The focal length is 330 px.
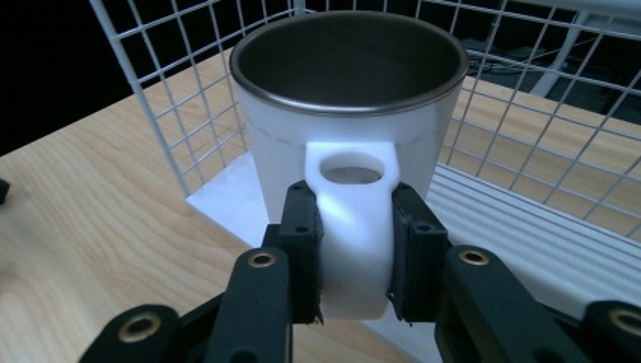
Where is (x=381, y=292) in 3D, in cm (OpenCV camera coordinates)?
(1.6, 2.8, 8.3)

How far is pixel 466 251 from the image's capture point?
0.227 ft

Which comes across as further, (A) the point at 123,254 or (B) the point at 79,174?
(B) the point at 79,174

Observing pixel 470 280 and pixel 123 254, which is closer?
pixel 470 280

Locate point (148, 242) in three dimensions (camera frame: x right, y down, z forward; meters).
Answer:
(-0.131, 0.047, 0.251)

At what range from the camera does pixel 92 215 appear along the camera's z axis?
270 mm

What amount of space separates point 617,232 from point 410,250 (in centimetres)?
25.9

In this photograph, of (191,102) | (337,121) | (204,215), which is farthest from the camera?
(191,102)

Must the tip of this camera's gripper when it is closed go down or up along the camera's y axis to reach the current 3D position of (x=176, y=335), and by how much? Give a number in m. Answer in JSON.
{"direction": "down", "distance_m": 0.019}

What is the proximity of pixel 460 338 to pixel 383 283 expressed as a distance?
0.068ft

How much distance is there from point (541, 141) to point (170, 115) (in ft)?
1.286

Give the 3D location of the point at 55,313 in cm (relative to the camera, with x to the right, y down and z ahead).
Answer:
(-17.3, 8.7, 21.3)

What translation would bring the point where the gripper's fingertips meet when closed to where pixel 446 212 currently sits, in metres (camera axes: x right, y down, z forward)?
(0.084, 0.017, 0.129)

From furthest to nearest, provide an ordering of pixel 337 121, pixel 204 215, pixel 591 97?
pixel 591 97
pixel 204 215
pixel 337 121

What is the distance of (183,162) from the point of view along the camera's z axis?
31.3 cm

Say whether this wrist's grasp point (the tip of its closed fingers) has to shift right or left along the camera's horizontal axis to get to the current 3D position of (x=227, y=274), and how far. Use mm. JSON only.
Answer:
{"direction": "left", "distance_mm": 74}

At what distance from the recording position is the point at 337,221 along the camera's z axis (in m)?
0.079

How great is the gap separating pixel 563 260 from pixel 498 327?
0.210 metres

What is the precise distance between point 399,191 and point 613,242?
0.732ft

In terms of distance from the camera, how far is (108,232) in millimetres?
259

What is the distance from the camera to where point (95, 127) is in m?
0.357

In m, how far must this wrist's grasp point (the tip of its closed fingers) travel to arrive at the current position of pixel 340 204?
0.032

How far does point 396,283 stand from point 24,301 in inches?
10.43

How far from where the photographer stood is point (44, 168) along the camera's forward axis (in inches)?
12.32

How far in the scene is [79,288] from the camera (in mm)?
226

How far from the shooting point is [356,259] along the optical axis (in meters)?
0.078

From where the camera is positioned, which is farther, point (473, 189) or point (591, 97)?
point (591, 97)
